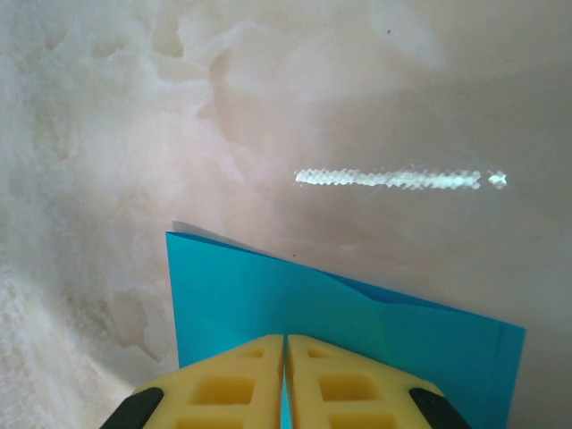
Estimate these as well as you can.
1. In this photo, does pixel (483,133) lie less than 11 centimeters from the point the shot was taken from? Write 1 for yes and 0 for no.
1
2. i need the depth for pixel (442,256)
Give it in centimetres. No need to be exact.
Its depth is about 7 centimeters.
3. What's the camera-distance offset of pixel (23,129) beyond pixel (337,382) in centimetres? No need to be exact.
I'd say 10 centimeters.
